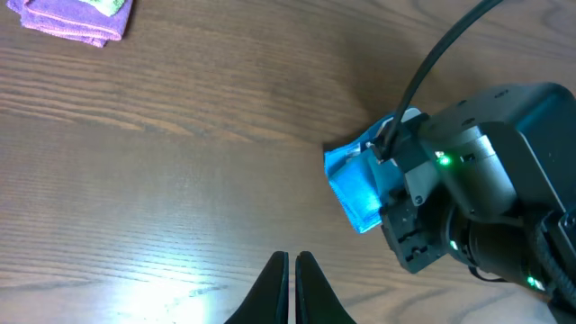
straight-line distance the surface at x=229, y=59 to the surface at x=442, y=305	44.9 cm
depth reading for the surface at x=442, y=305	40.7 cm
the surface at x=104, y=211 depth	34.5 cm
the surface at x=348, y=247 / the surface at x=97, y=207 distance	31.7 cm
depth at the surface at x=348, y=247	39.2 cm
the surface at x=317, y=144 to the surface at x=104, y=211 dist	27.5 cm
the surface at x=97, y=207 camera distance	34.4 cm
